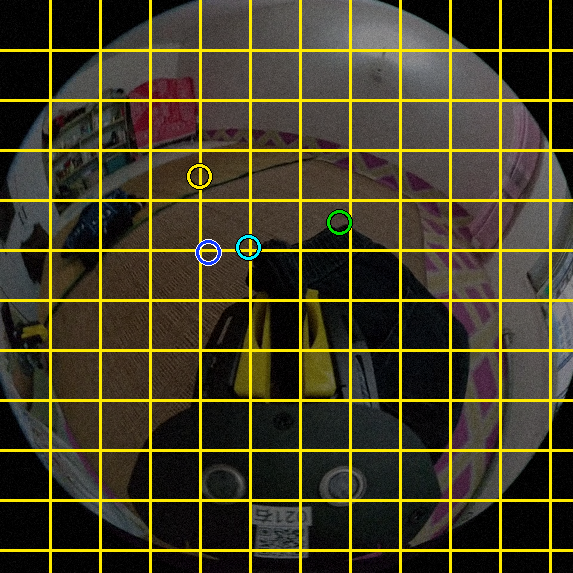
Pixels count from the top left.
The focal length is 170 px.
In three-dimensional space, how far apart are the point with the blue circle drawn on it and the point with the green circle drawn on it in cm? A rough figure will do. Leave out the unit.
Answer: 48
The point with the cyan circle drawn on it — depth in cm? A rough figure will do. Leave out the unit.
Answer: 44
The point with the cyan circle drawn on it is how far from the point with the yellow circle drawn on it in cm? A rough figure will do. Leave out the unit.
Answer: 70
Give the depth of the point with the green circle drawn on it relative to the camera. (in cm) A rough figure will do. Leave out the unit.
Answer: 60
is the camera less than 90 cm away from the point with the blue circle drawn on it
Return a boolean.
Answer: True
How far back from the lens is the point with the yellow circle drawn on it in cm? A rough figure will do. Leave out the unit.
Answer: 73
